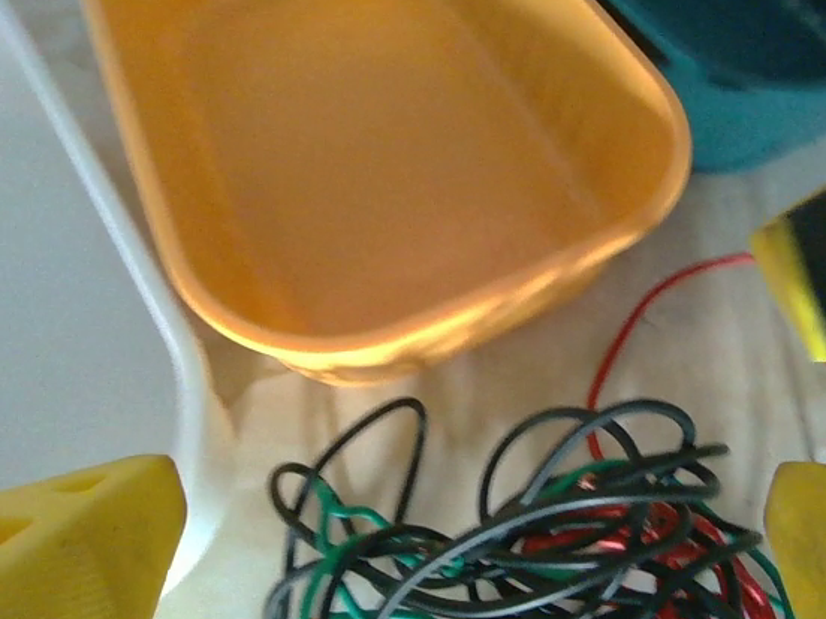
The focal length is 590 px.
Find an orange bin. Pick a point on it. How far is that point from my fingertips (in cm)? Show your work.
Where the fingertips would meet: pixel (474, 490), depth ~ 9.4 cm
Orange bin: pixel (397, 136), depth ~ 25.9 cm
Ahead = object depth - fingertip depth = 25.9 - 9.4 = 16.5 cm
Right of the fingertips ~ -3.2 cm
Down from the fingertips ~ -9.5 cm
Distance = sqrt(ahead**2 + right**2 + down**2) = sqrt(16.5**2 + (-3.2)**2 + (-9.5)**2) = 19.3 cm
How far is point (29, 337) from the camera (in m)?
0.210
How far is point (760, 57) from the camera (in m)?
0.293
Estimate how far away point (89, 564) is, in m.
0.073
